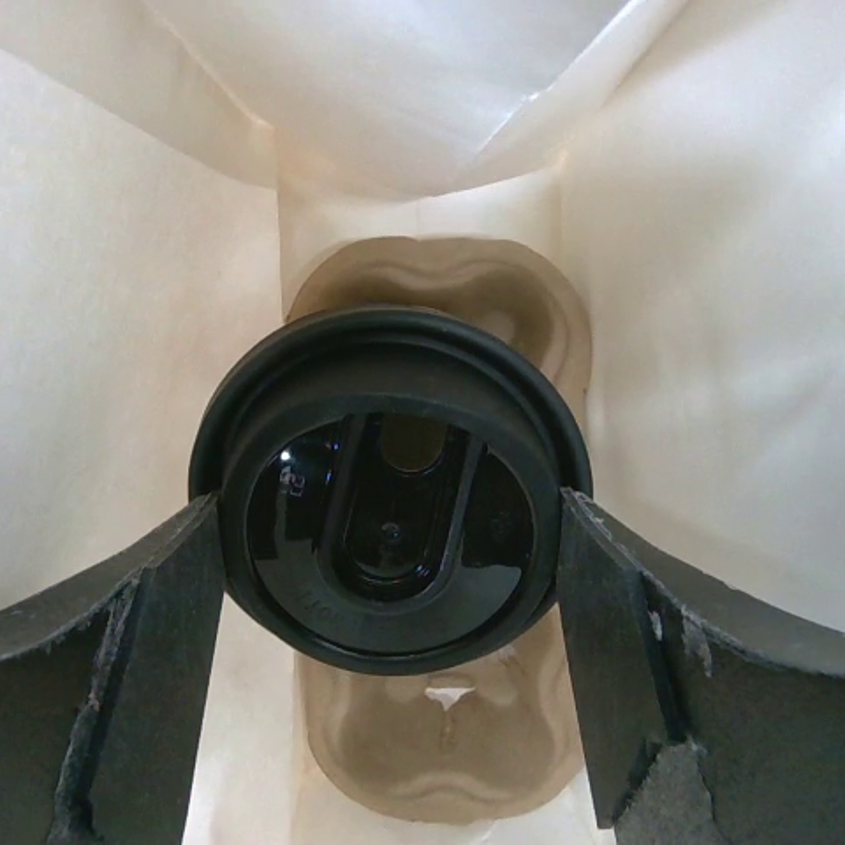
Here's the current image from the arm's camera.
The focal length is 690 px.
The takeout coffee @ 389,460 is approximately 3.1 inches in width.
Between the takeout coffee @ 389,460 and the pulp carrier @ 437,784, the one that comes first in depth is the takeout coffee.
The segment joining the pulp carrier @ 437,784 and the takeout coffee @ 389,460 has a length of 6.6 inches.
